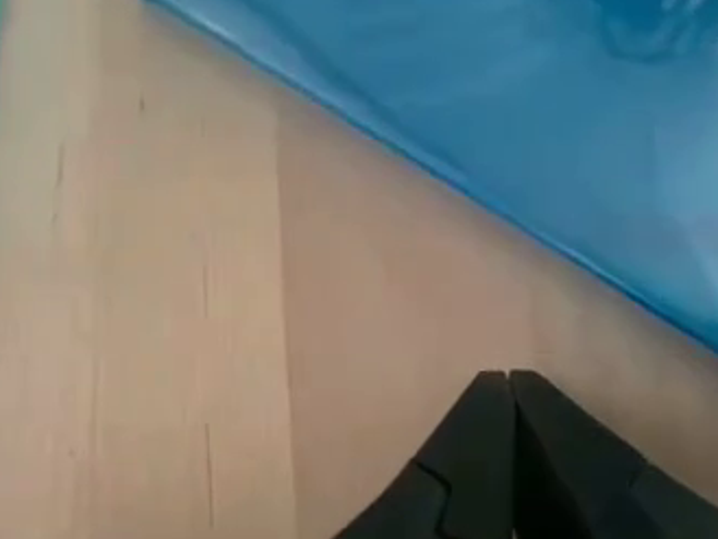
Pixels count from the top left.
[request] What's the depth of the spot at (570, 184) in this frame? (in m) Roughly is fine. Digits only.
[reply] 0.10
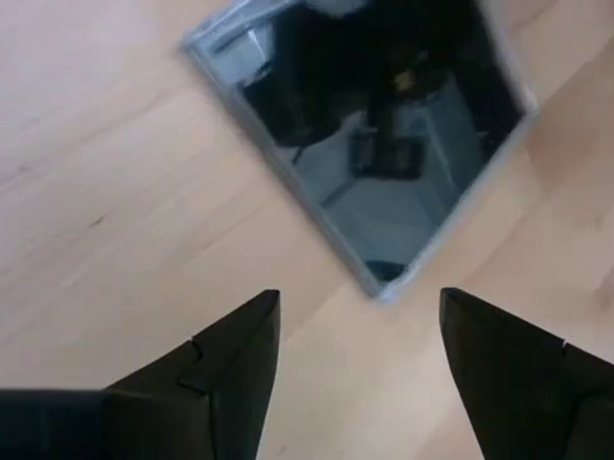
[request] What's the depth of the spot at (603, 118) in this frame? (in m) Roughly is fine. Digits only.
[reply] 0.30
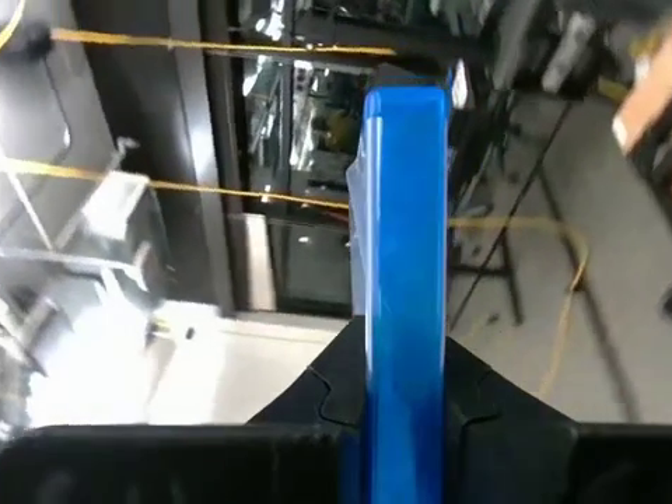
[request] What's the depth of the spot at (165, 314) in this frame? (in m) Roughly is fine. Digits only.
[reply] 3.89
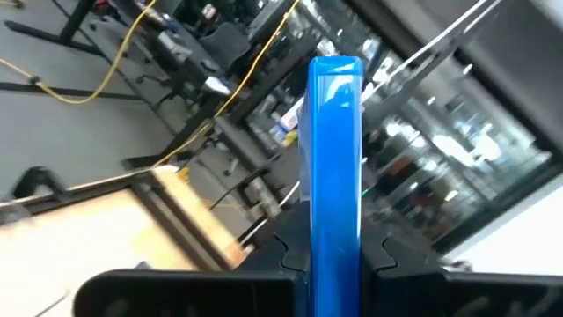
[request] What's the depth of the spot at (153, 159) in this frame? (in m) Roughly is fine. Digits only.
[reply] 2.14
